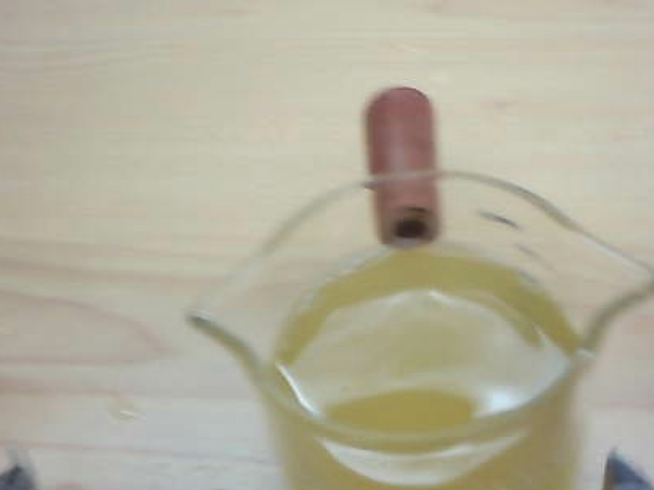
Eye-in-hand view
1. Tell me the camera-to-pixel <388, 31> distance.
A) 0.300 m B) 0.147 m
A
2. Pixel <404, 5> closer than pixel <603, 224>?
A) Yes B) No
B
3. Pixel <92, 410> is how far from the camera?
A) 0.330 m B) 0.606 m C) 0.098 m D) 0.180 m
D
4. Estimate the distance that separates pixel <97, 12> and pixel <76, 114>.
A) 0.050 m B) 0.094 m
B
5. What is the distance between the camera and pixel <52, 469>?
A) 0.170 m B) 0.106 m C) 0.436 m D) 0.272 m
A
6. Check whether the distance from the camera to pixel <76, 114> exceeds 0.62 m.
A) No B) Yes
A
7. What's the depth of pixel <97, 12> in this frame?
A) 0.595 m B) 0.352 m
B
